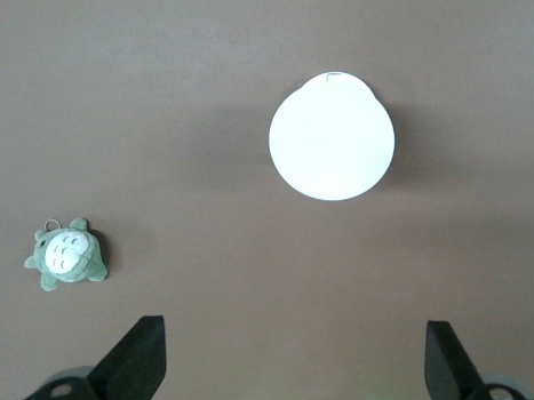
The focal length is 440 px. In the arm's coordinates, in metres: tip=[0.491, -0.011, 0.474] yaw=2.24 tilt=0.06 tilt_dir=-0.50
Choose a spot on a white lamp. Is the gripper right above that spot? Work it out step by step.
White lamp: pixel (332, 136)
Where the gripper would land: (336, 184)
Offset right in the image ≈ 0.004 m
Offset up in the image ≈ 0.073 m
Image right, in the arm's axes = (cos(yaw), sin(yaw)) = (cos(2.24), sin(2.24)) = (-0.620, 0.784)
Image up, in the arm's axes = (-sin(yaw), cos(yaw)) = (-0.784, -0.620)
Move = offset right × image right + offset up × image up = 0.004 × (-0.620, 0.784) + 0.073 × (-0.784, -0.620) = (-0.060, -0.042) m
Goal = tip + move = (0.491, -0.011) + (-0.060, -0.042) = (0.431, -0.053) m
Distance to move = √((-0.060)² + (-0.042)²) = 0.073 m
Lined up (within 0.02 m)? 0.073 ≥ 0.02, so no
